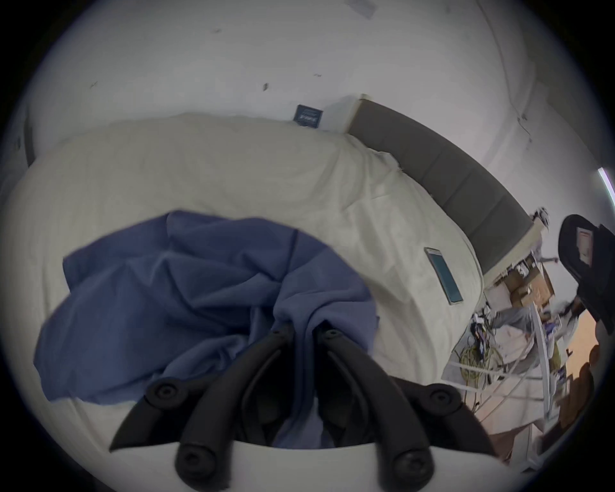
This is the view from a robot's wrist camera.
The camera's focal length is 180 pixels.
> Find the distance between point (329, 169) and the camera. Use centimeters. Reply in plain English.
Along the camera's viewing axis, point (329, 169) is 48.9 centimeters out.
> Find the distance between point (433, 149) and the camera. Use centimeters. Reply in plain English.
Along the camera's viewing axis, point (433, 149) is 60.7 centimeters out.
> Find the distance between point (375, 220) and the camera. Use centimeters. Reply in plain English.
Along the camera's viewing axis, point (375, 220) is 39.9 centimeters out.
